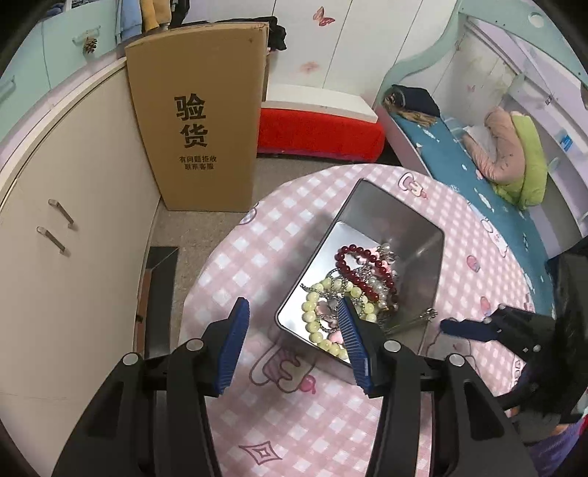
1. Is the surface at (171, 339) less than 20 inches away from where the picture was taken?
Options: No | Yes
No
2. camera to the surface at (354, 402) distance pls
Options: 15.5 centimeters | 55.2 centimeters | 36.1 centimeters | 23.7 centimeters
15.5 centimeters
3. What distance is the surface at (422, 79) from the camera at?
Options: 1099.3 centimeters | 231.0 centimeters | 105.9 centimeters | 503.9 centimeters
105.9 centimeters
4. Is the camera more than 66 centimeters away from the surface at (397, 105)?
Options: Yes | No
Yes
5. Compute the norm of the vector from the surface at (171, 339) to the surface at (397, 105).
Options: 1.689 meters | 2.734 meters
1.689 meters
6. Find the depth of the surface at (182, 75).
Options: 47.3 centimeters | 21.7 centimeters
47.3 centimeters
